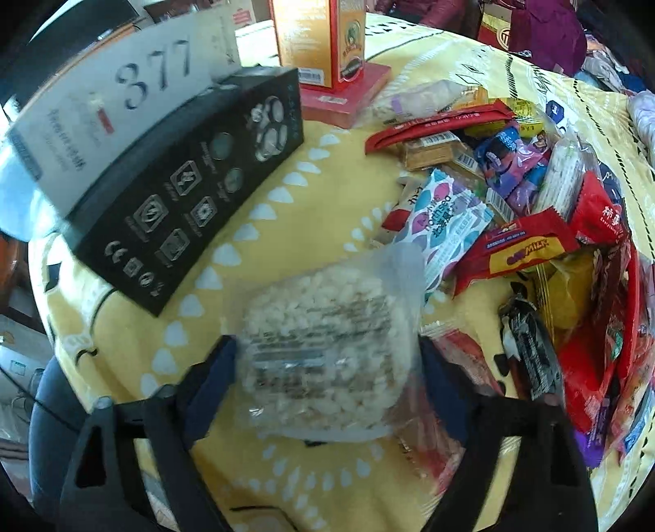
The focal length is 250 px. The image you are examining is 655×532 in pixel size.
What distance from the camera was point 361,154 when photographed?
0.186m

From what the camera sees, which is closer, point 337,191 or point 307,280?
point 307,280

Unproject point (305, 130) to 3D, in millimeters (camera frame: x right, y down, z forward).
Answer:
(-20, -132, 206)

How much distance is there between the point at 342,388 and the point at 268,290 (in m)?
0.061

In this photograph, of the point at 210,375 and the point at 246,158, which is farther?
the point at 246,158

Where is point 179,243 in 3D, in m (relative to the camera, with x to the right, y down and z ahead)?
(-0.087, -0.017, 0.129)

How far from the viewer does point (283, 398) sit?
0.095 metres

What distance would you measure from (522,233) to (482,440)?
0.376 ft

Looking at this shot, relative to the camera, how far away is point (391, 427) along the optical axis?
82 mm

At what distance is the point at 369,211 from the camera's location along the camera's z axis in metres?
0.163

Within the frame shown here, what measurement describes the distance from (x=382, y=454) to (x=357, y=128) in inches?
9.65

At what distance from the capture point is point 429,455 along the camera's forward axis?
8.3cm

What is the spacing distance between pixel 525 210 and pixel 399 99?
0.139m

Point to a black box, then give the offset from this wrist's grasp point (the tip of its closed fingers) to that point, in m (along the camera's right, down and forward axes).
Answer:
[193, 197], offset (-0.078, -0.080, -0.003)

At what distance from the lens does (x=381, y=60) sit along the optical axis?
29.4cm

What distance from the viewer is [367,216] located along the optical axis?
16.2cm

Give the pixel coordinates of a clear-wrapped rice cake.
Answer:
(328, 352)

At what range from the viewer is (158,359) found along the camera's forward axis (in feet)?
0.374

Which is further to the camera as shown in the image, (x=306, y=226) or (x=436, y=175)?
(x=306, y=226)
